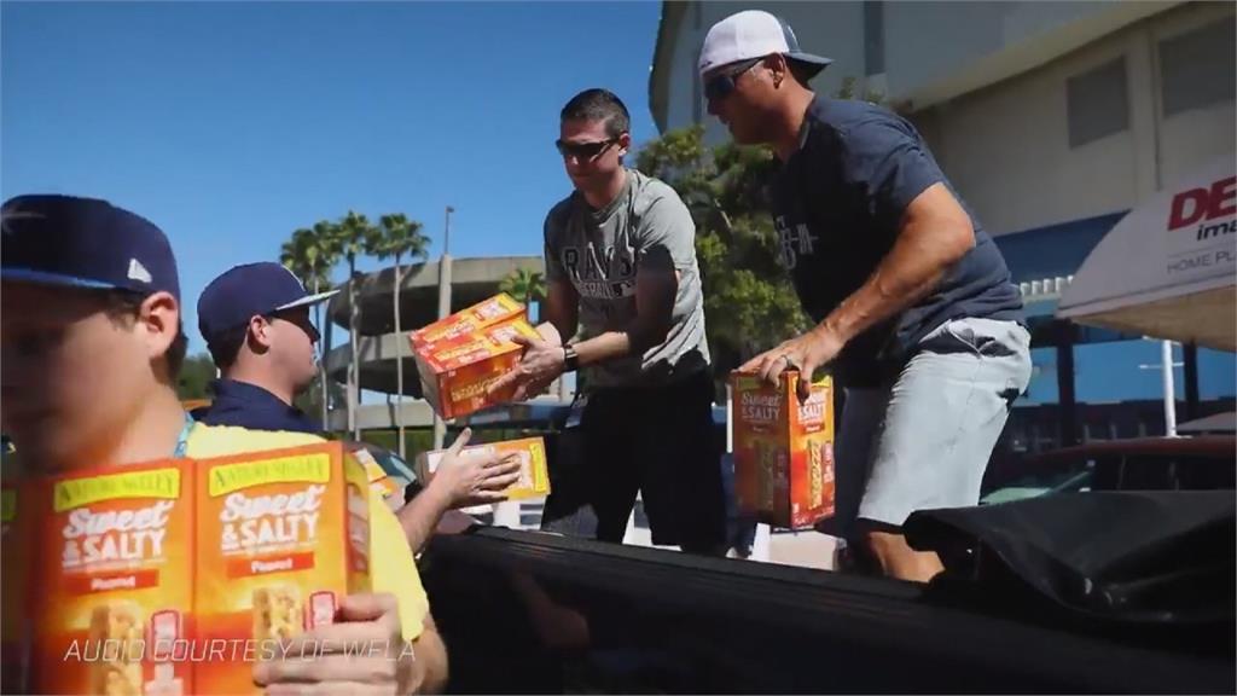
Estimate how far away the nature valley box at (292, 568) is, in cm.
97.6
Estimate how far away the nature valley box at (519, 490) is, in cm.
273.8
